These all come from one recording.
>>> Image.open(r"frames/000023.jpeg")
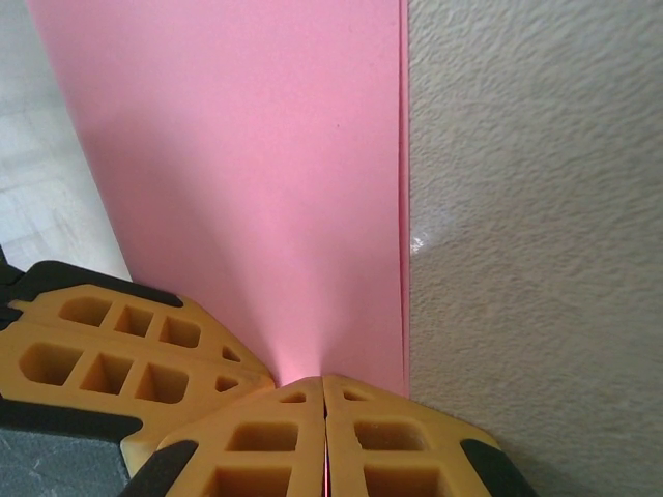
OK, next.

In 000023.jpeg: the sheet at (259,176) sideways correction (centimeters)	left: 1.4
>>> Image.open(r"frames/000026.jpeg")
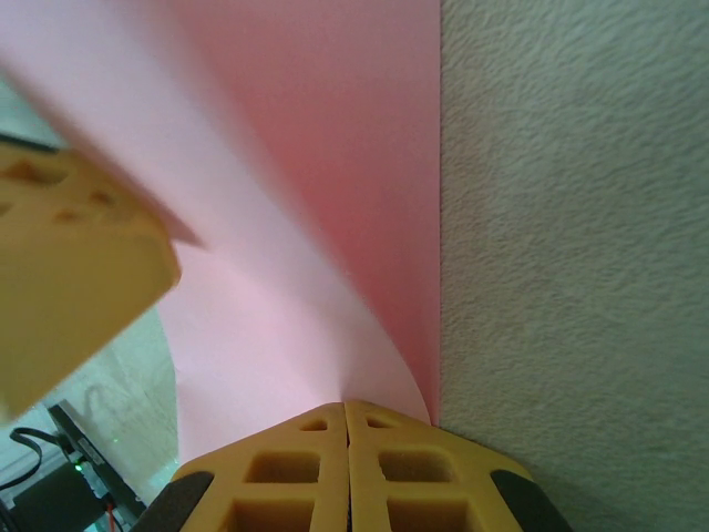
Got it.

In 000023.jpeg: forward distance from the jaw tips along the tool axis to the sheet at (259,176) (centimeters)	0.6
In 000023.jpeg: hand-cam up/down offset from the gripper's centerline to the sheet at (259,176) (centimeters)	up: 4.9
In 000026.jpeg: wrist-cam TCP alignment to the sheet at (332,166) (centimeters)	left: 0.4 and up: 5.6
